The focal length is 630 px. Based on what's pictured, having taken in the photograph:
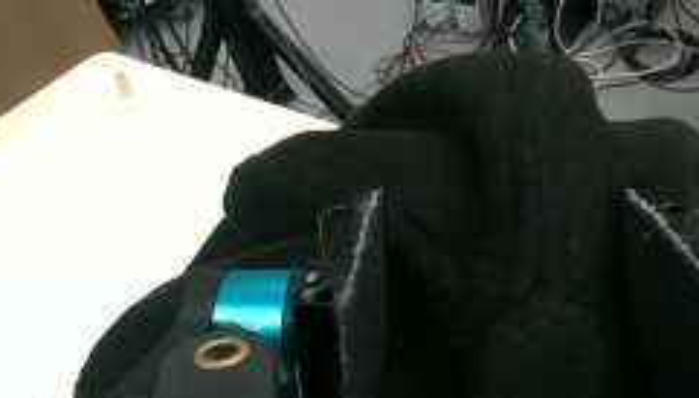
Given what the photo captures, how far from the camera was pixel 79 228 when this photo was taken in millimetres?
552

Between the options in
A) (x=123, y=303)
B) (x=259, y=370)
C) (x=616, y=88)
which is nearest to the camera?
(x=259, y=370)

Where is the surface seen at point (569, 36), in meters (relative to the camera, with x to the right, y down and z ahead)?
(0.573, -0.423, 1.578)

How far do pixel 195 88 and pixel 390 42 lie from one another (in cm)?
126.6

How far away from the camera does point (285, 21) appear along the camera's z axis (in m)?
2.062

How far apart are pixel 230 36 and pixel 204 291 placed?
1551 millimetres

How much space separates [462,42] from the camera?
1.759 meters

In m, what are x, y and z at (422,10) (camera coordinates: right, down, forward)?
(0.216, -0.549, 1.830)

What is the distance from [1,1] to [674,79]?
176.0 centimetres

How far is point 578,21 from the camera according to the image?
1569 mm

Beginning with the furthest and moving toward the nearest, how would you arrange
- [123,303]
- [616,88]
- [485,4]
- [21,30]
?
[21,30]
[485,4]
[616,88]
[123,303]

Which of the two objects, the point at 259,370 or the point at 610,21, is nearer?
the point at 259,370

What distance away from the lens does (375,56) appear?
1.819 metres

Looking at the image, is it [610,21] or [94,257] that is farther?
[610,21]

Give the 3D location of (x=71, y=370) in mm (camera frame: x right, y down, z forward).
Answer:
(-184, 115, 448)

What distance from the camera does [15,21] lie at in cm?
186.2

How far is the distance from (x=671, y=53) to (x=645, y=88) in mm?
147

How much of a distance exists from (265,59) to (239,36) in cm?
10.1

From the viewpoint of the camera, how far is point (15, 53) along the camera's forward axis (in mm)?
1897

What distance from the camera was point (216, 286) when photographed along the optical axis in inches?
3.19

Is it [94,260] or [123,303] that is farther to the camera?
[94,260]

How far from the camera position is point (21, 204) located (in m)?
0.595

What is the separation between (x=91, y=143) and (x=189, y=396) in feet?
2.048
